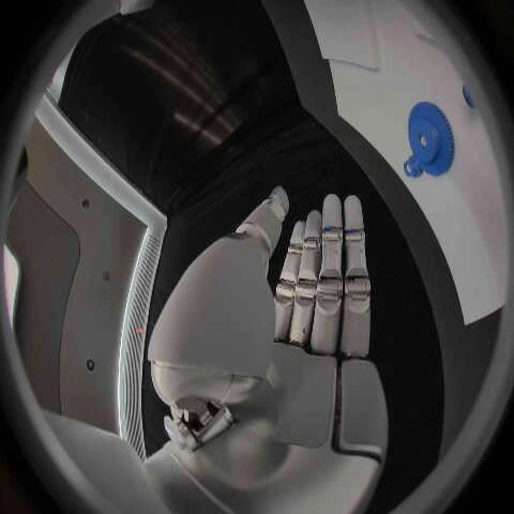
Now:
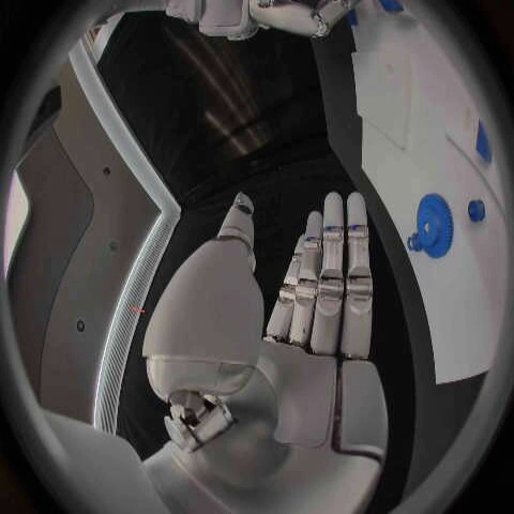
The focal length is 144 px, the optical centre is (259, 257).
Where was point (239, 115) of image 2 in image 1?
[206, 105]
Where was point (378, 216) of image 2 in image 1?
[366, 159]
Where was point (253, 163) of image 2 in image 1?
[229, 150]
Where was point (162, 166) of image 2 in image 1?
[139, 181]
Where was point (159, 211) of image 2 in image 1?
[144, 226]
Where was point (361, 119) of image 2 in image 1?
[327, 62]
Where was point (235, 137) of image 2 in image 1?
[206, 129]
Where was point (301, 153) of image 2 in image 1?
[276, 127]
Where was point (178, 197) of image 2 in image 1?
[161, 207]
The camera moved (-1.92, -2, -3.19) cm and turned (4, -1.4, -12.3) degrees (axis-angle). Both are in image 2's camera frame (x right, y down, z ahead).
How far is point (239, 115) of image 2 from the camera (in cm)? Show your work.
In image 1: (206, 105)
Lens distortion: too large to triangulate
Depth ≈ 89.7 cm
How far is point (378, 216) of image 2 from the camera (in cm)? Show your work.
In image 1: (366, 159)
Lens distortion: too large to triangulate
Depth ≈ 26.3 cm
